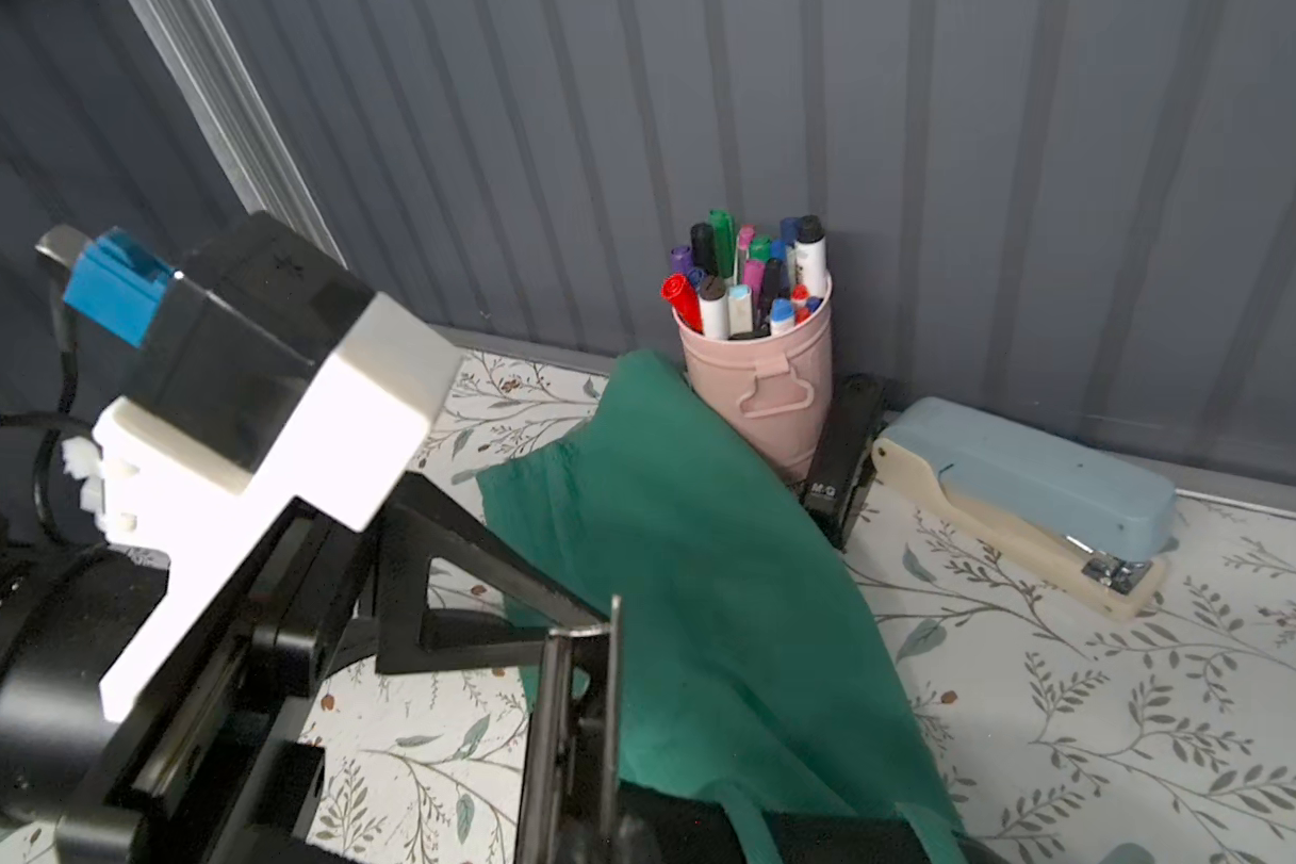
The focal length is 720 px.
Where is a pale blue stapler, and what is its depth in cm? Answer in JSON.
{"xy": [1073, 511], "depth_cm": 34.8}
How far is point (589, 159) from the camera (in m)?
0.519
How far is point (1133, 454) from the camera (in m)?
0.445
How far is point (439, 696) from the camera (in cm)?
42.5
